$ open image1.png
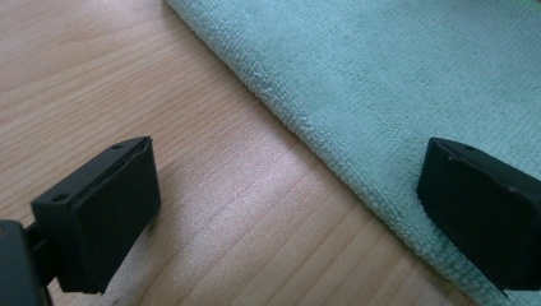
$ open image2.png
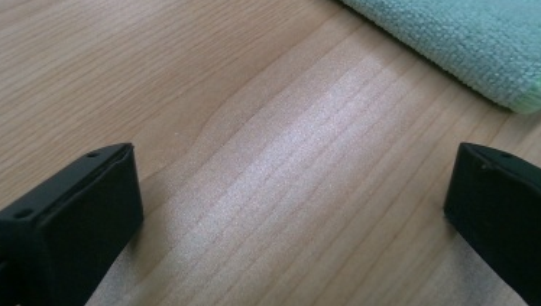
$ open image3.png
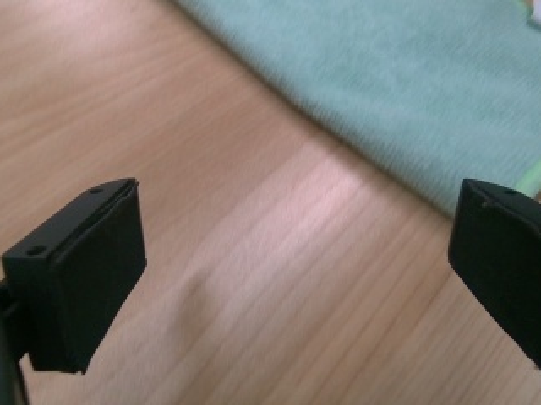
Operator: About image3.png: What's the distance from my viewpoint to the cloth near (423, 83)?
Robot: The distance from the camera to the cloth near (423, 83) is 16.5 centimeters.
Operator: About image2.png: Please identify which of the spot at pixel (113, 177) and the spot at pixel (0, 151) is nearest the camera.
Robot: Of the spot at pixel (113, 177) and the spot at pixel (0, 151), the shallower in depth is the spot at pixel (113, 177).
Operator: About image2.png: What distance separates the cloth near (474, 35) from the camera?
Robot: The camera sees the cloth near (474, 35) at a depth of 10.7 centimeters.
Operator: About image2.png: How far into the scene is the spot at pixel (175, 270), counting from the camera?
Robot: The depth of the spot at pixel (175, 270) is 9.0 centimeters.
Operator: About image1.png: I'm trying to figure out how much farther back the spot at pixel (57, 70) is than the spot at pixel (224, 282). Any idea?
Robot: The depth of the spot at pixel (57, 70) exceeds that of the spot at pixel (224, 282) by 3.0 centimeters.
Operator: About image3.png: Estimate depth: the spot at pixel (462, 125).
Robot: Along the camera's viewing axis, the spot at pixel (462, 125) is 15.1 centimeters out.
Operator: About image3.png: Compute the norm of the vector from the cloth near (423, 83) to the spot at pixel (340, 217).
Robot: The distance separating the cloth near (423, 83) and the spot at pixel (340, 217) is roughly 7.7 centimeters.
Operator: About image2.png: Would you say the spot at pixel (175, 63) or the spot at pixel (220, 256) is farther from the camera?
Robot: Of the two, the spot at pixel (175, 63) and the spot at pixel (220, 256), the farther is the spot at pixel (175, 63).
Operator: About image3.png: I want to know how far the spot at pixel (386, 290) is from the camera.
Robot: The spot at pixel (386, 290) lies at roughly 12.9 centimeters from the camera.
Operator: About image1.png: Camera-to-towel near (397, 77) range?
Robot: Judging by eye, the towel near (397, 77) is 10.7 centimeters from the camera.
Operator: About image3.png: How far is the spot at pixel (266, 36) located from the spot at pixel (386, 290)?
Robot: The vector from the spot at pixel (266, 36) to the spot at pixel (386, 290) has a length of 13.3 centimeters.
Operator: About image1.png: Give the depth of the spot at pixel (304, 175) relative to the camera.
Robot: From where the picture was taken, the spot at pixel (304, 175) is about 10.2 centimeters away.
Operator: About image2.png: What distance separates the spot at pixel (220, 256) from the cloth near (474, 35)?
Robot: The segment joining the spot at pixel (220, 256) and the cloth near (474, 35) has a length of 11.2 centimeters.
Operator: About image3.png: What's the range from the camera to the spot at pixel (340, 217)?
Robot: In camera coordinates, the spot at pixel (340, 217) has a depth of 14.1 centimeters.
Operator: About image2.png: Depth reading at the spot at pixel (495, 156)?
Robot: The estimated depth of the spot at pixel (495, 156) from the camera is 7.3 centimeters.
